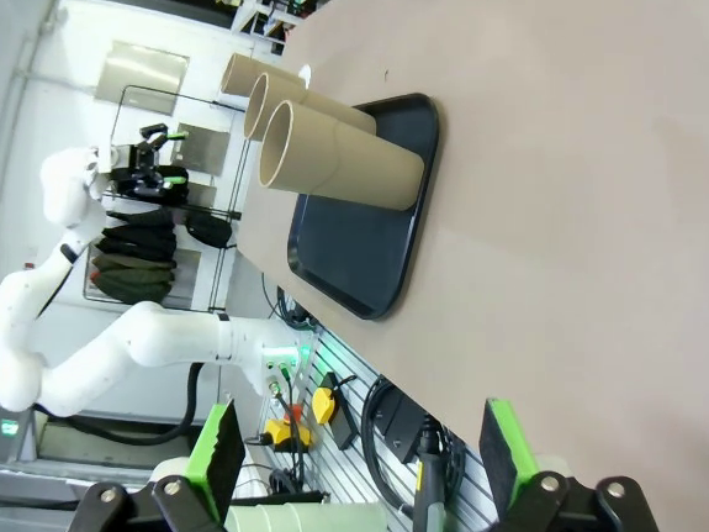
### Distance of the spot at pixel (287, 391) relative to the spot at pixel (31, 421) (feet)? Round it.
14 feet

### What's the depth to the spot at pixel (31, 421) (feet)? Round it.
12 feet

### Report the depth value at the spot at pixel (99, 286). In feet, please. Round it.
12 feet

### Identify whichever of the spot at pixel (287, 391) and the spot at pixel (188, 15) lies farther from the camera.
the spot at pixel (188, 15)

### Check whether the distance from the camera to the spot at pixel (70, 74) is below 20 feet. Write 1 for yes and 0 for no.
1

### distance from camera to the spot at pixel (27, 206) (feet)? Round it.
11 feet

